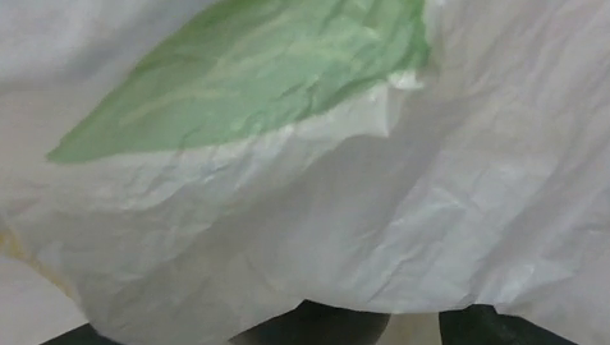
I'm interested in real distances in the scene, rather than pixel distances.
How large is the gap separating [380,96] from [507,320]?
2.58 inches

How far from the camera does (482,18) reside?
222 millimetres

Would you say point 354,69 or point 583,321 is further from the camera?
point 583,321

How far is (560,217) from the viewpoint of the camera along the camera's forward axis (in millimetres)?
188

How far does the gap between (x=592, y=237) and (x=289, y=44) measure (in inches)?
5.01

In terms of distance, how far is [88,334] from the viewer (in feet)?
0.335

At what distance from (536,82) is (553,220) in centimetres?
5.8

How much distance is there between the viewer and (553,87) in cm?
21.3

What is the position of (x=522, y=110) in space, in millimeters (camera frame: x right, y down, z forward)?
(82, -23, 209)

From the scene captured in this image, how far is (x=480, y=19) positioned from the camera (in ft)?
0.729

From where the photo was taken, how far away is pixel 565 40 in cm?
21.9

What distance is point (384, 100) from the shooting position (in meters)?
0.146

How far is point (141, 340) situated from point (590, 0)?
0.212 meters

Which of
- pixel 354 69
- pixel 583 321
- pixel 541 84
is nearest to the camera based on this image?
pixel 354 69

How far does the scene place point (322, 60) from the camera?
14.0cm

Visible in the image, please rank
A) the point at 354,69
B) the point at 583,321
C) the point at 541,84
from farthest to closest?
the point at 541,84 → the point at 583,321 → the point at 354,69

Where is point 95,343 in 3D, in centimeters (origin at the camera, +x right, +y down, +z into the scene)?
(-3.6, 3.0, 9.5)

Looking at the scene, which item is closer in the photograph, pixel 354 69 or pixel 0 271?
pixel 354 69

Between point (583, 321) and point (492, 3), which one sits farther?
point (492, 3)

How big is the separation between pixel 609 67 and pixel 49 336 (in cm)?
24.9

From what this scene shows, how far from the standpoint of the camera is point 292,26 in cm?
14.0

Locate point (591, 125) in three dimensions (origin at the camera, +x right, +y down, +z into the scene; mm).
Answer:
(107, -17, 204)

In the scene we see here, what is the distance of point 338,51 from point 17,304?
18.5 centimetres
